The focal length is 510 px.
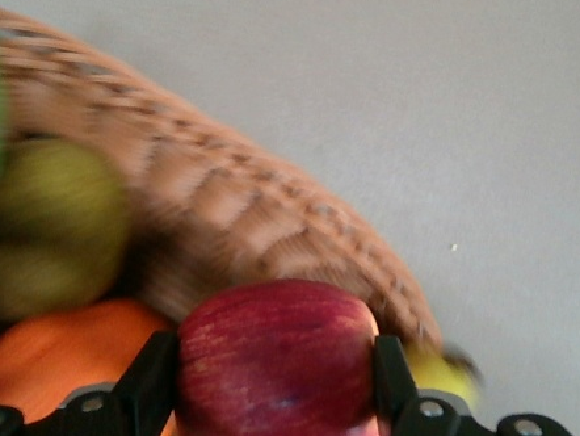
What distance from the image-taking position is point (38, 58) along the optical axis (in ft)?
0.55

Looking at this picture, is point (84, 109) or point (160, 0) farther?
point (160, 0)

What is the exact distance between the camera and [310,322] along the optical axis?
14.1 cm

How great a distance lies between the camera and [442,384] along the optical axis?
0.697 ft

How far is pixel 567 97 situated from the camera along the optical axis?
29.2 cm

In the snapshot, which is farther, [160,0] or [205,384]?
[160,0]

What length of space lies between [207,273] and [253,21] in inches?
4.94

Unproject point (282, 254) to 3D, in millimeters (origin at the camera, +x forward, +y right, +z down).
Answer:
(225, -3, 16)

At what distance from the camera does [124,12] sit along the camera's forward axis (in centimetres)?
23.4

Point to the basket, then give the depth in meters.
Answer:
(239,200), 0.208 meters

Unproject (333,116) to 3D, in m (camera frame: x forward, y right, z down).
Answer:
(0.265, 0.023, -0.054)

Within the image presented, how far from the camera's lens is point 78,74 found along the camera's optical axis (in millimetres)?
171

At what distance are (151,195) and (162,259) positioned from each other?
0.106 feet

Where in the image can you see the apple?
(274,384)

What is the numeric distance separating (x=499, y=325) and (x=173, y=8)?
25.3 cm

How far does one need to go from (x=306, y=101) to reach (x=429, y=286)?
0.410 feet

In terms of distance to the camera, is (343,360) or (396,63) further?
(396,63)

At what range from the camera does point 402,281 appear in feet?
0.69

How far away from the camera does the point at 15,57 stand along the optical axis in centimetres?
16.8
